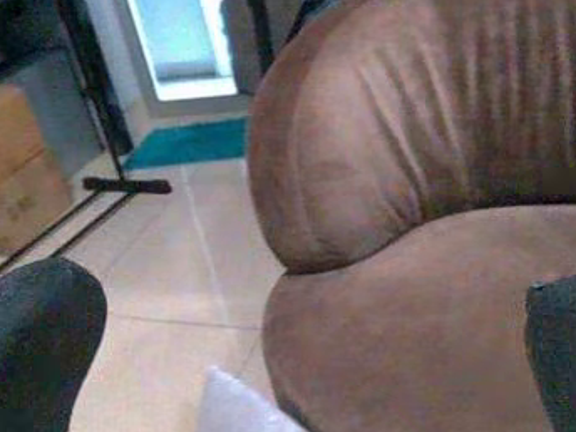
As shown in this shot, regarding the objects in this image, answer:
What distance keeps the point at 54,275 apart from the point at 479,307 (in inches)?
29.19

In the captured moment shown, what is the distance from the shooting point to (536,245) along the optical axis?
2.902ft

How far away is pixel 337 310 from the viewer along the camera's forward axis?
0.86m

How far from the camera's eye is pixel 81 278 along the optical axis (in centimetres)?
9.6

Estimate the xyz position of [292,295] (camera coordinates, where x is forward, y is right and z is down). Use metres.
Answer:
(0.935, 0.007, 0.110)

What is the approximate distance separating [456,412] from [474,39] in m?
0.54

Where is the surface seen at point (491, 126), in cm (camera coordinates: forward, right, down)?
(98.1, 28.8, -12.5)

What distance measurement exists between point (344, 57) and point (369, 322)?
367 mm

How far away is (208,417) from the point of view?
83.4cm

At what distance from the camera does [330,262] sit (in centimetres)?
95.1

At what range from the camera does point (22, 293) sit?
0.08 m

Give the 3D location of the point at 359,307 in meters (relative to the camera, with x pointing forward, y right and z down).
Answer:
(0.846, 0.089, 0.114)

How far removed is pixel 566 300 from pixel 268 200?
829 mm

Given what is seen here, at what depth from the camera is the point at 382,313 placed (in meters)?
0.82

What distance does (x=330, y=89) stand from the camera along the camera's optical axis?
92.5cm

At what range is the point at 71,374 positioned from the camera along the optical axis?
0.09 metres

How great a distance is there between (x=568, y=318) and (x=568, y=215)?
937 millimetres

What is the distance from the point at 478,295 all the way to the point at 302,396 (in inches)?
9.29
